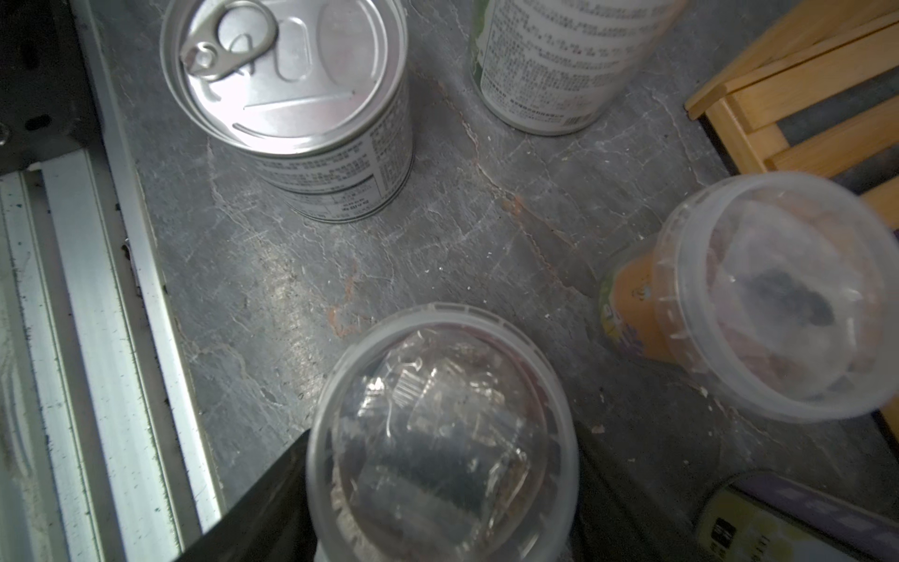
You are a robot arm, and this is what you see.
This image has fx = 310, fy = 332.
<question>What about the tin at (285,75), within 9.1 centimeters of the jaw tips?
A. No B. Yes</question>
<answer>A. No</answer>
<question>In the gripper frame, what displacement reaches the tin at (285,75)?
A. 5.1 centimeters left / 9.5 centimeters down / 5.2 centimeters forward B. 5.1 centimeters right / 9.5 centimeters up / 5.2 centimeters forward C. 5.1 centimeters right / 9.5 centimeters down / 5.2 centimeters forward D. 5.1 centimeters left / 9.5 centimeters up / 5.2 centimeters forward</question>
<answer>D. 5.1 centimeters left / 9.5 centimeters up / 5.2 centimeters forward</answer>
